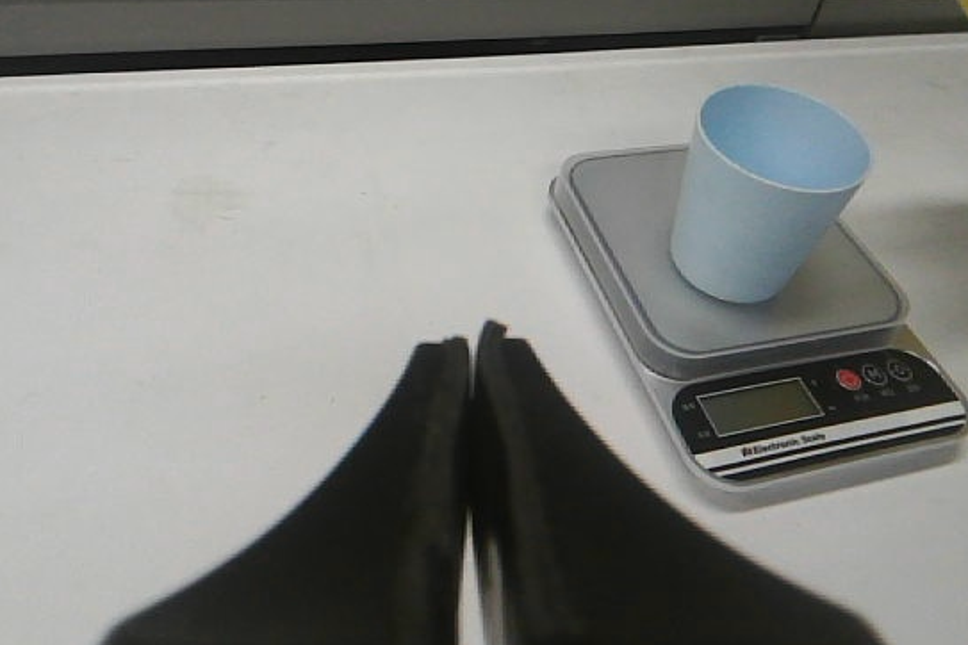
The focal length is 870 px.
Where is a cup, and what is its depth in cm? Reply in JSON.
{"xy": [776, 163], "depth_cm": 42.1}
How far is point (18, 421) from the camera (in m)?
0.369
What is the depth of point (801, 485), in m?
0.384
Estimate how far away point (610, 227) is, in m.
0.447
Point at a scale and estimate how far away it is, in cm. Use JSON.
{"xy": [812, 385], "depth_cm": 40.2}
